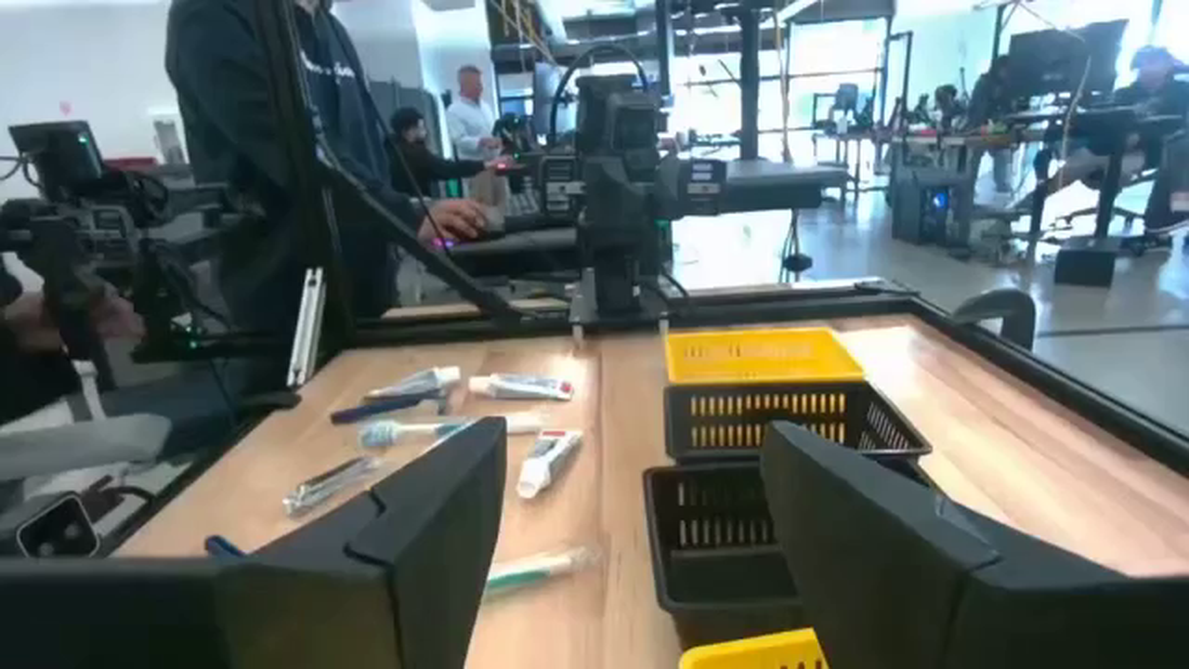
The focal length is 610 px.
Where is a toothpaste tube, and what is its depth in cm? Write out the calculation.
Pixel: (506, 387)
Edges: (469, 385), (573, 388)
Apparent size = √((573 - 469)² + (388 - 385)²) = 104 px
Physical size ≈ 10.5 cm
Depth = focal length × physical size / apparent size = 610 × 10.5 / 104 = 61.6 cm
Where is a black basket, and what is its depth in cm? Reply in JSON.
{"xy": [719, 417], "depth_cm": 46.3}
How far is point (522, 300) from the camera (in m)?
0.915
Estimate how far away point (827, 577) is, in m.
0.083
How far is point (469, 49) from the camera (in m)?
4.090
